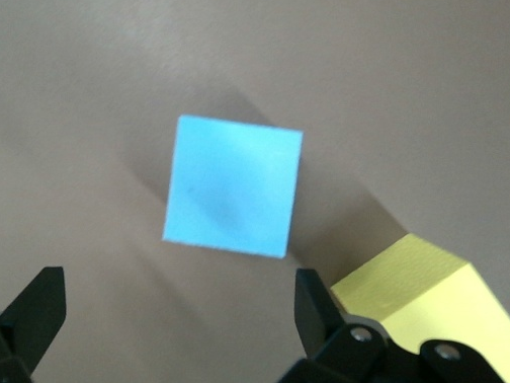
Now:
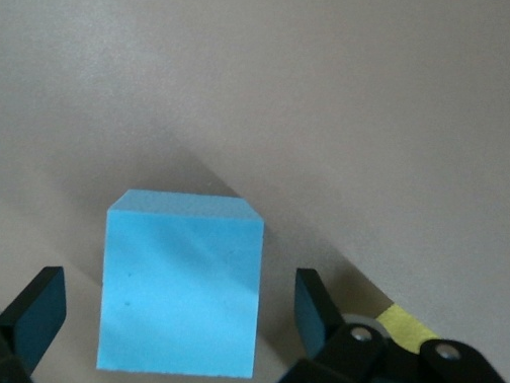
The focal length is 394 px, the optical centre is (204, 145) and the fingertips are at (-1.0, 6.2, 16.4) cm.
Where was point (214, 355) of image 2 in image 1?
[254, 237]
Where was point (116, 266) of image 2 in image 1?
[186, 165]
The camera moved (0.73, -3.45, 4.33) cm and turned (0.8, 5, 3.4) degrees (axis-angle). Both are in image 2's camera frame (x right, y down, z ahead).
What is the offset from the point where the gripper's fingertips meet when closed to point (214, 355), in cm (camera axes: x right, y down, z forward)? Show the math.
In image 1: (254, 237)
Lens distortion: small
Corrected for the turn = (254, 237) rotated by (-0.8, -5, -3.4) degrees = (225, 240)
Parallax in y = 240 - 355 = -115 px
Pixels from centre = 240 - 145 = 95 px
Depth = (focal length * move down - pixels from centre * move ahead) / parallax = (394 * (-3.45) - 95 * 4.33) / (-115) = (-1359.3 - 411.35) / (-115) = -1770.65 / (-115) = 15.4 cm
Right of the camera = (x - centre x) * depth / focal length = (214 - 204) * 15.4 / 394 = 0.4 cm
Down from the camera = (y - centre y) * depth / focal length = (355 - 145) * 15.4 / 394 = 8.2 cm
From the fingertips = (right, down, depth) - fingertips = (0.4, 8.2, 15.4) - (-1.0, 6.2, 16.4) = (1.4, 2.0, -1.0) cm
Between the fingers? no
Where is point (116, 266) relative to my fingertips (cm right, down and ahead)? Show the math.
In image 1: (186, 165)
Lens distortion: small
Corrected for the turn = (186, 165) rotated by (-0.8, -5, -3.4) degrees = (153, 173)
Parallax in y = 173 - 266 = -93 px
Pixels from centre = 173 - 145 = 28 px
Depth = (focal length * move down - pixels from centre * move ahead) / parallax = (394 * (-3.45) - 28 * 4.33) / (-93) = (-1359.3 - 121.24) / (-93) = -1480.54 / (-93) = 15.9 cm
Right of the camera = (x - centre x) * depth / focal length = (116 - 204) * 15.9 / 394 = -3.6 cm
Down from the camera = (y - centre y) * depth / focal length = (266 - 145) * 15.9 / 394 = 4.9 cm
From the fingertips = (right, down, depth) - fingertips = (-3.6, 4.9, 15.9) - (-1.0, 6.2, 16.4) = (-2.6, -1.3, -0.5) cm
Between the fingers? maybe
